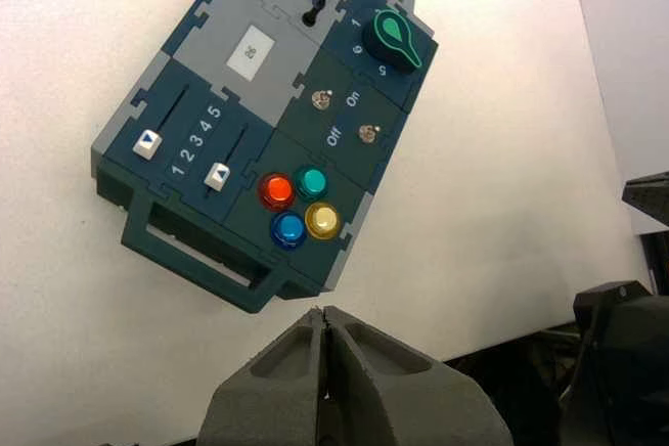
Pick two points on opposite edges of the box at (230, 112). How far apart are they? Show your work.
True size: about 22.9 cm
Endpoints: (141, 74), (382, 178)
Size in the image = sqrt((382 - 141)^2 + (178 - 74)^2) = 262 px
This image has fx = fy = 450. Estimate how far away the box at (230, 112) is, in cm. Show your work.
Distance from the camera = focal length * true size / size in the image = 450 * 22.9 / 262 = 39.3 cm
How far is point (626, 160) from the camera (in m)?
0.721
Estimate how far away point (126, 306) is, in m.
0.400
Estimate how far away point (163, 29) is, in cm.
44.8
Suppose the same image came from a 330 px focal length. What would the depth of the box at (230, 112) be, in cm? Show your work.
Distance from the camera = focal length * true size / size in the image = 330 * 22.9 / 262 = 28.8 cm
